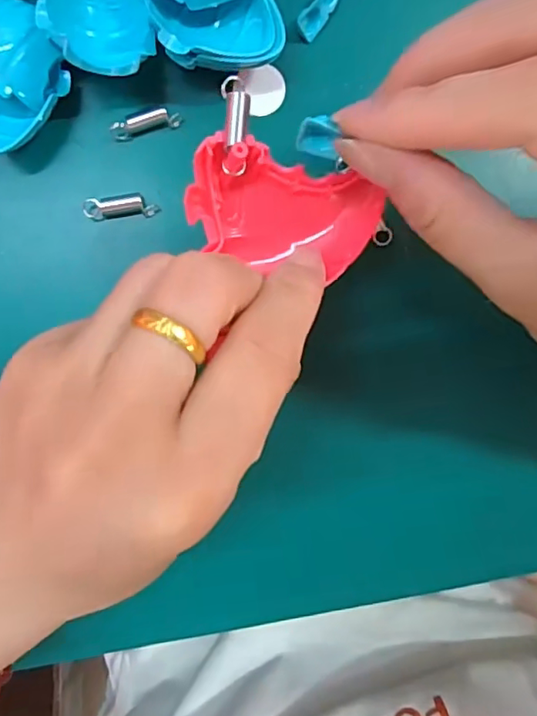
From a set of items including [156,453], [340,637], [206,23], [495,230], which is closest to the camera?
[156,453]

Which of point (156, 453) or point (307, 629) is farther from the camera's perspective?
point (307, 629)

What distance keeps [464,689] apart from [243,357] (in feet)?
0.69

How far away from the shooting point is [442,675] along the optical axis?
26.2cm

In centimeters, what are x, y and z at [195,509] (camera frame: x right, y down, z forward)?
(-1.6, 3.1, 11.4)

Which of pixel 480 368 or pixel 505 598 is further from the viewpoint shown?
pixel 505 598

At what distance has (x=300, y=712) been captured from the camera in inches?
10.32

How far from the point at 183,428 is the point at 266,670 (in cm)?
22.9

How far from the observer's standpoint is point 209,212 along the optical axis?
0.16 meters

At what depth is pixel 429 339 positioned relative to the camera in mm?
205

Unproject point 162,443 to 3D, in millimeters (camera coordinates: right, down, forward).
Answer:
(-22, 18, 112)

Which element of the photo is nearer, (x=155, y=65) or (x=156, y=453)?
(x=156, y=453)

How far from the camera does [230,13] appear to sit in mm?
188

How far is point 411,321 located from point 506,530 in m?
0.10

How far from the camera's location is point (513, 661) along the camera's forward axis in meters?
0.26

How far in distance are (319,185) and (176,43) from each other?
0.244 feet

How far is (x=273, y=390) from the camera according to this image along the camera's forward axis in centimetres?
12.7

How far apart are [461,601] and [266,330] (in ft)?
0.92

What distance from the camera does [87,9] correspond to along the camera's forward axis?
177 mm

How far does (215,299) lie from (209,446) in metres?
0.03

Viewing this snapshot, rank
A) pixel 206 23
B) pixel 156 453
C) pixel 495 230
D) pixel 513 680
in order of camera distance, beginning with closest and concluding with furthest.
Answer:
1. pixel 156 453
2. pixel 495 230
3. pixel 206 23
4. pixel 513 680

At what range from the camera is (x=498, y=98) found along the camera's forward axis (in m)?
0.11

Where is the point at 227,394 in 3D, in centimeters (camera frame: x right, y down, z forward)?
(-1.0, 0.8, 12.1)
